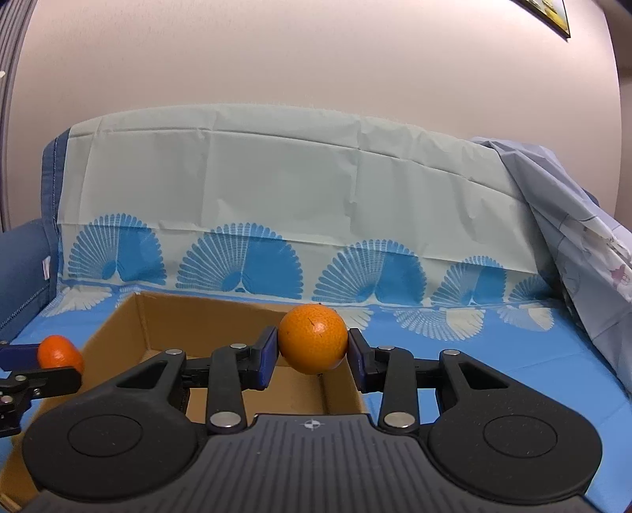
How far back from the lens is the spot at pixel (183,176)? 56.1 cm
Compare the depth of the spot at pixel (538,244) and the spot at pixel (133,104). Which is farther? the spot at pixel (538,244)
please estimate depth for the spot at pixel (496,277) 71.2 cm
